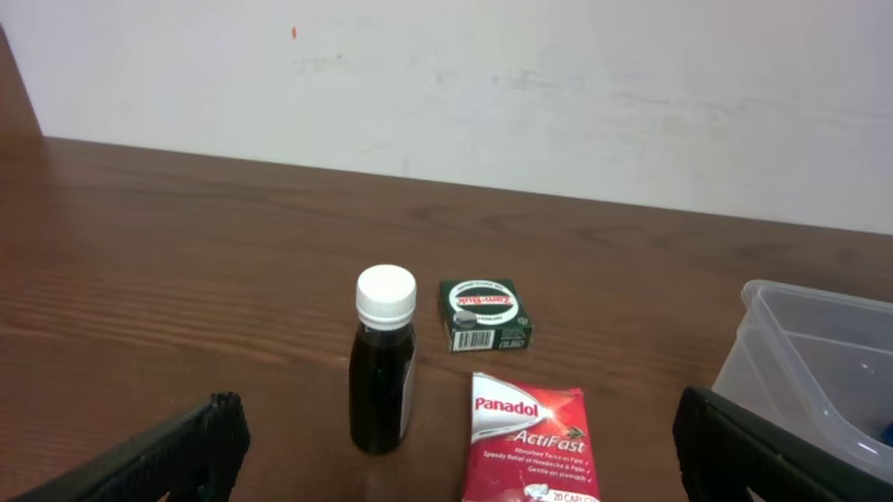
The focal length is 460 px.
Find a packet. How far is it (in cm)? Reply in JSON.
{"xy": [532, 466], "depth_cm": 23.4}
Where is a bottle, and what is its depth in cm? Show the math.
Pixel: (383, 354)
Opposite edges: (351, 357), (414, 361)
Size in pixels = √((414 - 351)² + (361 - 357)²) = 63 px
Physical size ≈ 3.3 cm
Depth = focal length × physical size / size in pixels = 460 × 3.3 / 63 = 24.1 cm
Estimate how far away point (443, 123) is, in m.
0.570
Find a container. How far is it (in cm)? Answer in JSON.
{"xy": [835, 343], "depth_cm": 30.6}
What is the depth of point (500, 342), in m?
0.349
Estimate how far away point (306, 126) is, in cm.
58.5
